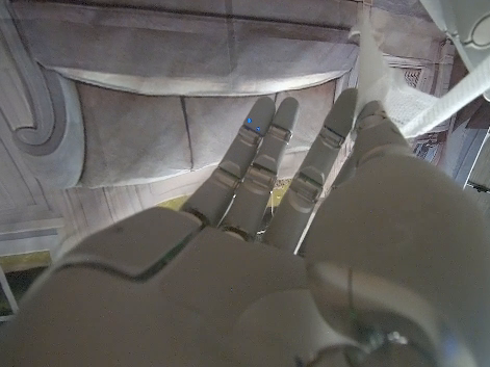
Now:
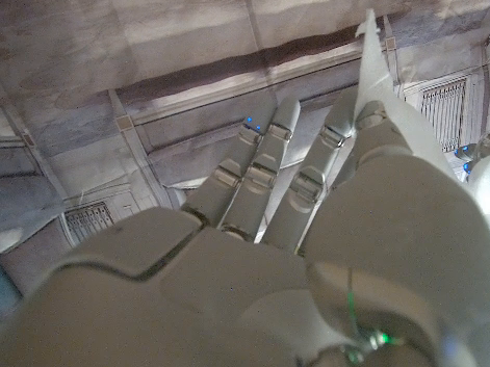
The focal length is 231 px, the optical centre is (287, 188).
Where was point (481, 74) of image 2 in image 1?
[432, 70]
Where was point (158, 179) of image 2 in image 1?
[29, 49]
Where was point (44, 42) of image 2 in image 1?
out of view
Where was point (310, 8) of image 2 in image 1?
out of view
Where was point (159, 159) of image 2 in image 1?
[34, 17]
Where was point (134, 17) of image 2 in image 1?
out of view
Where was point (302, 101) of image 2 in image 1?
[262, 19]
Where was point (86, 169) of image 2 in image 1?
out of view
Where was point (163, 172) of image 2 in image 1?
[40, 40]
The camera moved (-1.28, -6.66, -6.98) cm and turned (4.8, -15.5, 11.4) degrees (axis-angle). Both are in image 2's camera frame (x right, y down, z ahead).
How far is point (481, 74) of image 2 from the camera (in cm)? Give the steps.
In image 1: (432, 70)
Lens distortion: small, but non-square pixels can throw off triangulation
Depth by eye ≈ 65.4 cm
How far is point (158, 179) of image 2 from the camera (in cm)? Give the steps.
In image 1: (29, 49)
Lens distortion: small, but non-square pixels can throw off triangulation
Depth by eye ≈ 50.1 cm
